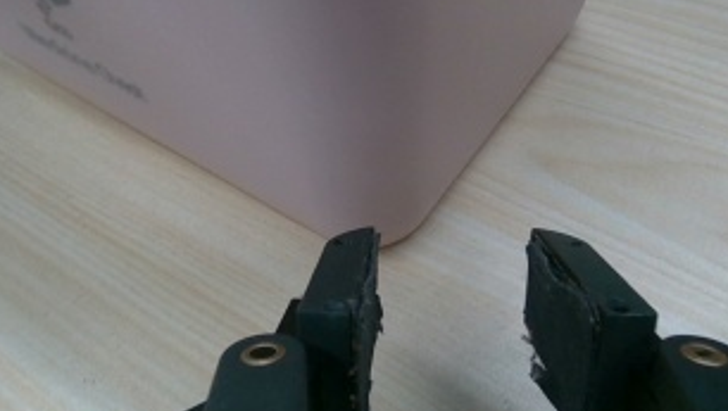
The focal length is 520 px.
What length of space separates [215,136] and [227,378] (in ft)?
0.31

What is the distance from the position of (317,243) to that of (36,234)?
0.292ft

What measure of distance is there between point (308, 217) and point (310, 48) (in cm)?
7.6

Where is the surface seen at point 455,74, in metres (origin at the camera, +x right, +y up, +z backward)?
(0.019, 0.027, -0.108)

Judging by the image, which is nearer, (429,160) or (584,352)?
(584,352)

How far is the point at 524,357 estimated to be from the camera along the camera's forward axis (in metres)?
0.13

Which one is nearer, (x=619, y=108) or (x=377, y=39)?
(x=377, y=39)

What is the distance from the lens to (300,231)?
0.16m

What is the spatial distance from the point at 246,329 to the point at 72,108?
12.0cm

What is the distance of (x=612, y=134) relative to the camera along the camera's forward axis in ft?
0.56

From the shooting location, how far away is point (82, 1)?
13.7 centimetres

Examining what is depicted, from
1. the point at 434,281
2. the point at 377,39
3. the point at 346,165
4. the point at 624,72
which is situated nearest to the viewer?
the point at 377,39

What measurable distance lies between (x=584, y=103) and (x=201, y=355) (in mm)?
149

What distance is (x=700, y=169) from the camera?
0.519ft

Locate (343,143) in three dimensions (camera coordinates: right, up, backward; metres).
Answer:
(-0.004, 0.014, -0.117)

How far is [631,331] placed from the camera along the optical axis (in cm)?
6.8

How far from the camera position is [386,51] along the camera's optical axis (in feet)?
0.33

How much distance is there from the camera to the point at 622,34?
0.20 metres

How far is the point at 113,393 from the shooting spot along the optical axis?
13.3cm

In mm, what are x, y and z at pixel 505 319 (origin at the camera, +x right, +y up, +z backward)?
(38, -31, -136)

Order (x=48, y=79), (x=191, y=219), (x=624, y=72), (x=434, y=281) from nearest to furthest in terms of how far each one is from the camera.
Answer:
1. (x=434, y=281)
2. (x=191, y=219)
3. (x=624, y=72)
4. (x=48, y=79)

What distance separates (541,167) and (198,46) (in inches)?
4.25

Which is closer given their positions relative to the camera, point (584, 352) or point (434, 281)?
point (584, 352)
